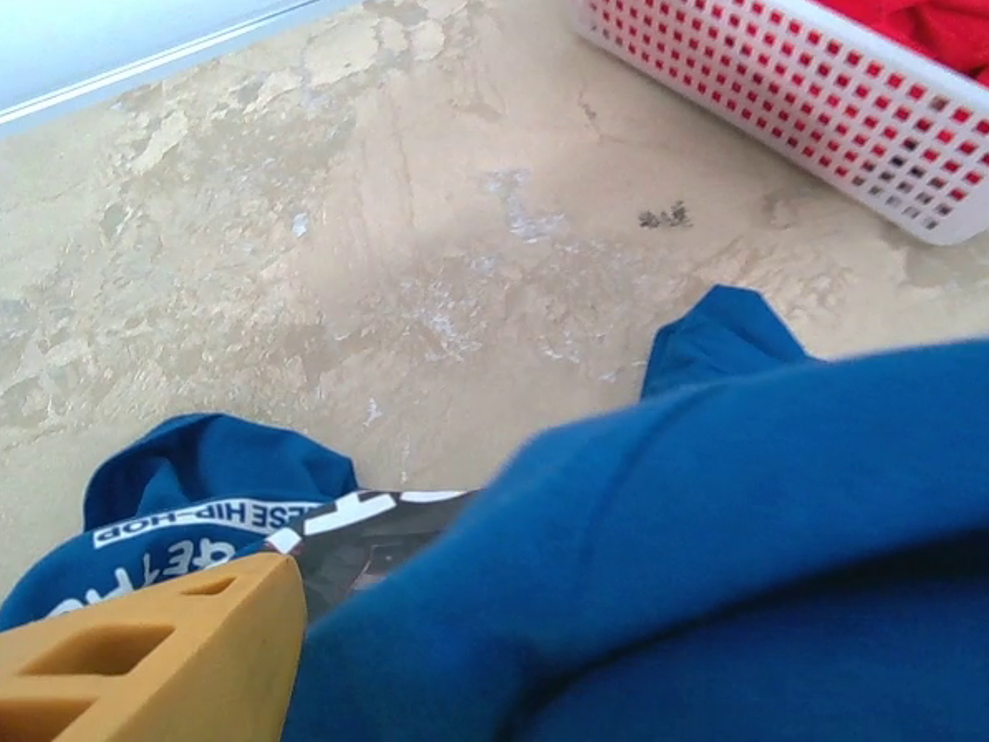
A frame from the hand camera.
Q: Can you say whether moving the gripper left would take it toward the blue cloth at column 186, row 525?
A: Yes
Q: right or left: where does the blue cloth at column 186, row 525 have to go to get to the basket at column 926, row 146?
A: Right
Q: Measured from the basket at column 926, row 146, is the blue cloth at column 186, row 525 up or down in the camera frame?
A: Down
